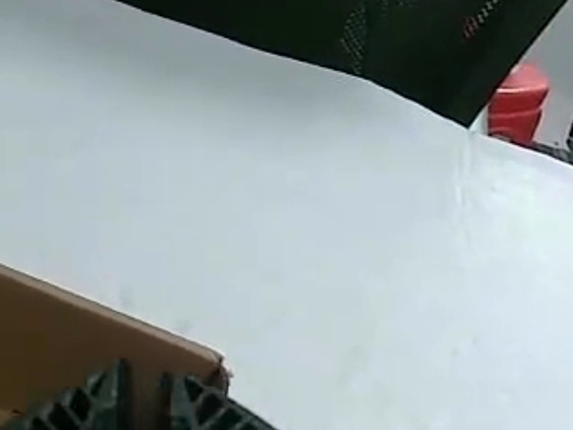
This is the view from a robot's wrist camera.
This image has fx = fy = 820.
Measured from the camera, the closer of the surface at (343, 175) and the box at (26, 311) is the box at (26, 311).
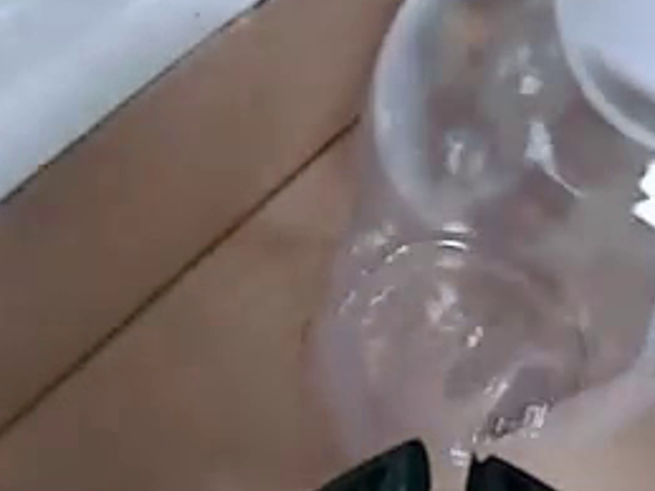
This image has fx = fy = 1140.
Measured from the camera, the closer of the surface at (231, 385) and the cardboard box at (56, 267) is the cardboard box at (56, 267).
